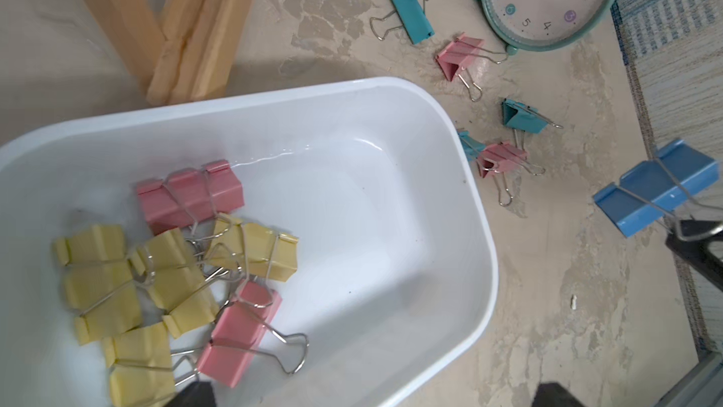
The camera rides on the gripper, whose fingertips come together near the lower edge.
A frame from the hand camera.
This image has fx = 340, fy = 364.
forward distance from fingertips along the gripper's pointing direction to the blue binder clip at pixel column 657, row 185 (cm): 10.5
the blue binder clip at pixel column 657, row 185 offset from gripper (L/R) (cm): right 15.1
